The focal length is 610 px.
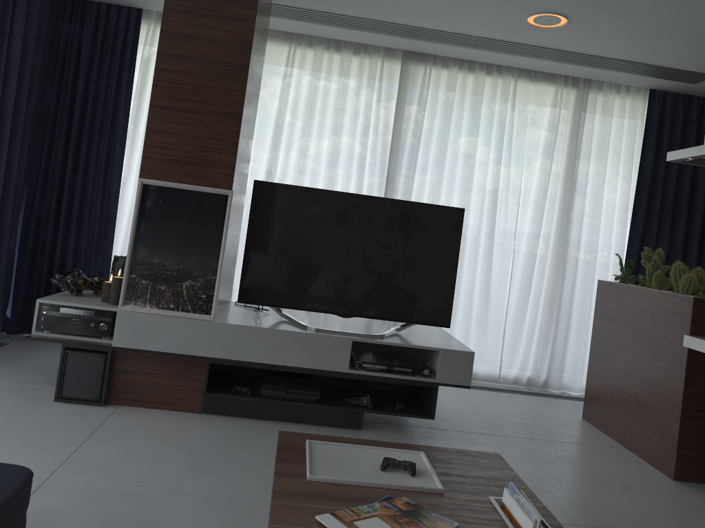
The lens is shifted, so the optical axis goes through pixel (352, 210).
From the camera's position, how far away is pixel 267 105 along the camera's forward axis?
15.8 feet

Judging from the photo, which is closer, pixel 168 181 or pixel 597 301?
pixel 168 181

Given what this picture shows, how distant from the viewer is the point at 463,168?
16.2 feet

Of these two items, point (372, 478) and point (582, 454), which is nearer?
point (372, 478)

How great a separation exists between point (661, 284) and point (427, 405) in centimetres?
157

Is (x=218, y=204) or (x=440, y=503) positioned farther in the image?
(x=218, y=204)

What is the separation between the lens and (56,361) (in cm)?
388

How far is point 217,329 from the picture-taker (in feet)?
10.5

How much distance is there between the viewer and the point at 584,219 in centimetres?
503

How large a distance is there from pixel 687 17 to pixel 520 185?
5.87 feet

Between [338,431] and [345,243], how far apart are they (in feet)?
3.36

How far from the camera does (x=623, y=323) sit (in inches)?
151

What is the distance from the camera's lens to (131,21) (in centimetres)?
464

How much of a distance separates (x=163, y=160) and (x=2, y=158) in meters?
1.53

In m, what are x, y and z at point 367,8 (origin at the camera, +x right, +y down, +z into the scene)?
(0.10, -1.34, 4.03)

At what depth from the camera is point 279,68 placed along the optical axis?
4.85m

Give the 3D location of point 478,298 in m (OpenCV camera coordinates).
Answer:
(1.02, 0.72, 4.92)

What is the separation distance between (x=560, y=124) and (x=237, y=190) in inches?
113

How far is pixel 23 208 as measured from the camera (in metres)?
4.56

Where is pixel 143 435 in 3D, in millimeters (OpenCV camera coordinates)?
(-974, 1054, 2835)

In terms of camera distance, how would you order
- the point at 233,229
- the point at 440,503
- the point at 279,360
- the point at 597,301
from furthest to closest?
the point at 597,301 → the point at 233,229 → the point at 279,360 → the point at 440,503

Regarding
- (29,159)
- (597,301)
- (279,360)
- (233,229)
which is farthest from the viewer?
(29,159)

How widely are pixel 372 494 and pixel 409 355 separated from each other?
81.5 inches
